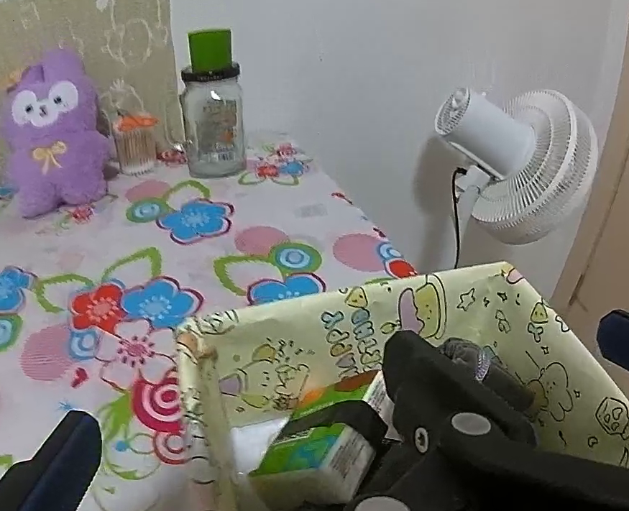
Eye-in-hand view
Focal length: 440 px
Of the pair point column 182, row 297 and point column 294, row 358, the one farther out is point column 182, row 297.
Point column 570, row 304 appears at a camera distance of 1195 mm.
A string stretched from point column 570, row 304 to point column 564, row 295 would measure 34 mm.
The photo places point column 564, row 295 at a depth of 1209 mm.
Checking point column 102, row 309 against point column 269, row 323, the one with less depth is point column 269, row 323.
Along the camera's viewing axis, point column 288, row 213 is 478 mm out.
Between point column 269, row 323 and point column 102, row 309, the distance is 207 mm.
